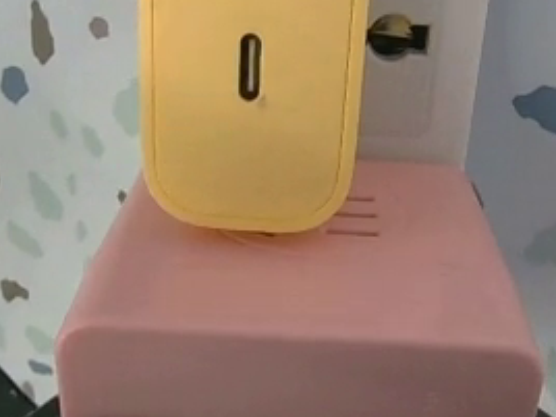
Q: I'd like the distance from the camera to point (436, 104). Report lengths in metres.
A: about 0.143 metres
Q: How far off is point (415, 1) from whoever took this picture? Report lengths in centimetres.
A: about 13.8 centimetres
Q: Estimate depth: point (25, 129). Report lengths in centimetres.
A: about 28.5 centimetres
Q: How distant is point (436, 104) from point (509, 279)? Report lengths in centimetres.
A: about 4.3 centimetres
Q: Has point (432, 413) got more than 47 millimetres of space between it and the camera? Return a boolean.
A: true
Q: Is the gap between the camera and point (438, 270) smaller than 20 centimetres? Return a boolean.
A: true
